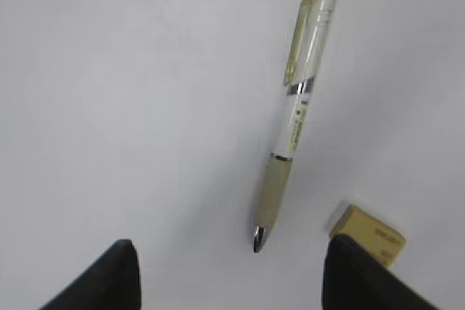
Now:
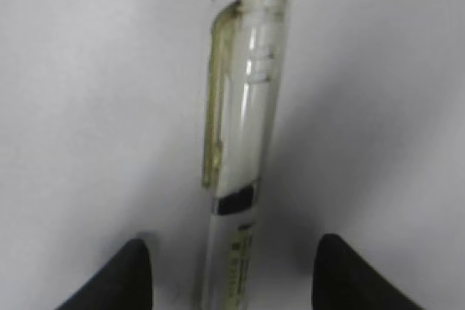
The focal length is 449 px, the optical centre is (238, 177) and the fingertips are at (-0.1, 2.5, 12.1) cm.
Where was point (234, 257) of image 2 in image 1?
[296, 118]
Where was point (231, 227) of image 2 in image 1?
[297, 101]
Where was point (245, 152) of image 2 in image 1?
[310, 61]
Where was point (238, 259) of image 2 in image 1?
[298, 120]
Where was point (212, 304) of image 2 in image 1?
[279, 147]
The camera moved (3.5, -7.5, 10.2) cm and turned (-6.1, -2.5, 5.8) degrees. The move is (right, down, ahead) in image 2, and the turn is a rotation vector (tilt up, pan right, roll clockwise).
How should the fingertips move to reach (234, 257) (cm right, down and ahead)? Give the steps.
In image 1: (296, 118)
Lens distortion: small
With the camera's turn undone = (296, 118) rotated by (6.1, 2.5, -5.8) degrees = (309, 61)
Parallax in y = 61 - 257 = -196 px
Pixels from centre = 61 - 177 = -116 px
Depth = (focal length * move down - pixels from centre * move ahead) / parallax = (449 * (-7.5) - (-116) * 10.2) / (-196) = (-3367.5 - (-1183.2)) / (-196) = -2184.3 / (-196) = 11.1 cm
Right of the camera = (x - centre x) * depth / focal length = (234 - 238) * 11.1 / 449 = -0.1 cm
Down from the camera = (y - centre y) * depth / focal length = (257 - 177) * 11.1 / 449 = 2.0 cm
Offset = (right, down, depth) - fingertips = (-0.1, 2.0, 11.1) - (-0.1, 2.5, 12.1) = (0.0, -0.5, -1.0) cm
Between the fingers? yes
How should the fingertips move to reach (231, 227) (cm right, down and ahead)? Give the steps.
In image 1: (297, 101)
Lens distortion: small
With the camera's turn undone = (297, 101) rotated by (6.1, 2.5, -5.8) degrees = (308, 43)
Parallax in y = 43 - 227 = -184 px
Pixels from centre = 43 - 177 = -134 px
Depth = (focal length * move down - pixels from centre * move ahead) / parallax = (449 * (-7.5) - (-134) * 10.2) / (-184) = (-3367.5 - (-1366.8)) / (-184) = -2000.7 / (-184) = 10.9 cm
Right of the camera = (x - centre x) * depth / focal length = (231 - 238) * 10.9 / 449 = -0.2 cm
Down from the camera = (y - centre y) * depth / focal length = (227 - 177) * 10.9 / 449 = 1.2 cm
Offset = (right, down, depth) - fingertips = (-0.2, 1.2, 10.9) - (-0.1, 2.5, 12.1) = (-0.1, -1.3, -1.2) cm
Between the fingers? maybe
